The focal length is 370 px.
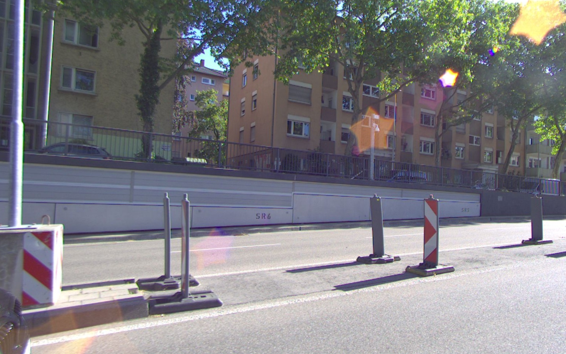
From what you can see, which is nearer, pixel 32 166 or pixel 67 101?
pixel 32 166

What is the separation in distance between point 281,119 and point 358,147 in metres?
6.97

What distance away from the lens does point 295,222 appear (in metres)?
15.0

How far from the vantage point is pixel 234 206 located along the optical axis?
46.3ft

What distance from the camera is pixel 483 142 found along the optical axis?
1624 inches

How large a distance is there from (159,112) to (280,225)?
1580cm

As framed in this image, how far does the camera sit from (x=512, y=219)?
18019mm

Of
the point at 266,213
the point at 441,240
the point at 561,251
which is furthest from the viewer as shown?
the point at 266,213

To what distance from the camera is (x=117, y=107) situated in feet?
82.5

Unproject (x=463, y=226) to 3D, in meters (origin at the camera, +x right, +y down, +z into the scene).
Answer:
(7.08, 1.86, 14.13)

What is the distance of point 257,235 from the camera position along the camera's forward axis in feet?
39.1

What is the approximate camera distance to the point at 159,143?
26.2 metres

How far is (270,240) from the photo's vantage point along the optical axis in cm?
1038

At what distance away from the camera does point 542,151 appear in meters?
44.9

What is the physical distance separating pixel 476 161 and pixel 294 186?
30.0 meters

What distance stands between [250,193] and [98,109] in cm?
1534

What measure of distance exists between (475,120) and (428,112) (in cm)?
768

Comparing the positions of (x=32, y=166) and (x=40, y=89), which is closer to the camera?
(x=32, y=166)

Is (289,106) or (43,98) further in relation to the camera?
(289,106)

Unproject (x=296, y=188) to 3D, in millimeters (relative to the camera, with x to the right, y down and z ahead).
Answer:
(567, 444, 15308)

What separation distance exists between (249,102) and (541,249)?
29.7 meters

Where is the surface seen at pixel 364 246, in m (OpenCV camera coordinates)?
(1.97, 1.60, 8.90)

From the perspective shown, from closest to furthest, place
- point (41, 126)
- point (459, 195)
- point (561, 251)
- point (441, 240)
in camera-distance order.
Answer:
point (561, 251), point (441, 240), point (459, 195), point (41, 126)
